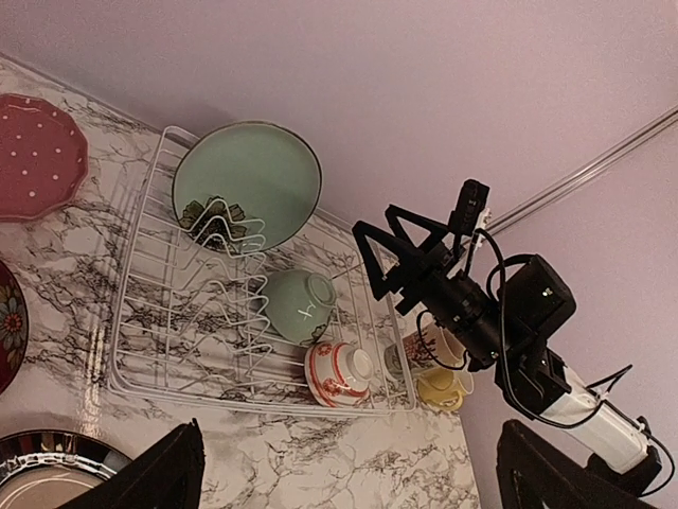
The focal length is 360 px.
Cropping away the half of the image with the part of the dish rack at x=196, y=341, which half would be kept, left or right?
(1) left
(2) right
2
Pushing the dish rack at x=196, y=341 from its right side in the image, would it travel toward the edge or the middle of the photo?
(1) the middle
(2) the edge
2
